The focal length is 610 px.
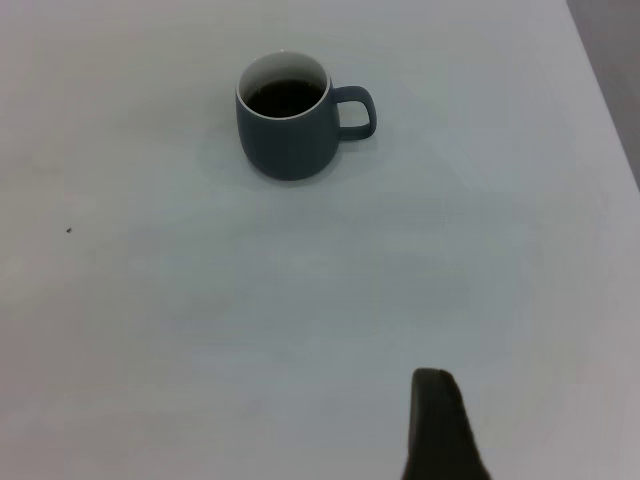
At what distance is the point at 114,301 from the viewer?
519 millimetres

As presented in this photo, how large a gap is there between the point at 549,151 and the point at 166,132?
37.2 cm

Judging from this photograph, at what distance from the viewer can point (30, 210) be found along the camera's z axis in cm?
56.4

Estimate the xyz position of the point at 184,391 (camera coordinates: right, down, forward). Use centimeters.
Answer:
(-10.2, 11.5, 48.0)

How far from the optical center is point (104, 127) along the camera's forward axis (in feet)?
2.000

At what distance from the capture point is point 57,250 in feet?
1.781

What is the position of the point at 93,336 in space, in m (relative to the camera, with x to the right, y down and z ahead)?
(-0.182, 0.075, 0.504)

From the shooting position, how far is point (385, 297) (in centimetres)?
51.5

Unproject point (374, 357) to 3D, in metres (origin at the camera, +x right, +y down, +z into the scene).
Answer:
(0.048, 0.091, 0.490)

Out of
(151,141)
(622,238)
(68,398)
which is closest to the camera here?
(68,398)

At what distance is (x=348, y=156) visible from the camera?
587 mm

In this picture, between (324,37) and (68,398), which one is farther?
(324,37)

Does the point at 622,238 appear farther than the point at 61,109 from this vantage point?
No

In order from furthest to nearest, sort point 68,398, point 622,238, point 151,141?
1. point 151,141
2. point 622,238
3. point 68,398

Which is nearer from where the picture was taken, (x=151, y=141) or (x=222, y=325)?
(x=222, y=325)

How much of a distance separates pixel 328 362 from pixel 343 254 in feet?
0.325

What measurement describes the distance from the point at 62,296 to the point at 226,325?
0.472 ft

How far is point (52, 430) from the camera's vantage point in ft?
1.534

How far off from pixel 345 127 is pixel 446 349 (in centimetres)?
23.5

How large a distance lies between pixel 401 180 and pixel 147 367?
0.280 metres

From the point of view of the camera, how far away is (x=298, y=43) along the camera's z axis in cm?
66.1

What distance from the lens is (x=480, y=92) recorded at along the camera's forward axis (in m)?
0.621

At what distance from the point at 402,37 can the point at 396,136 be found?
0.443 ft
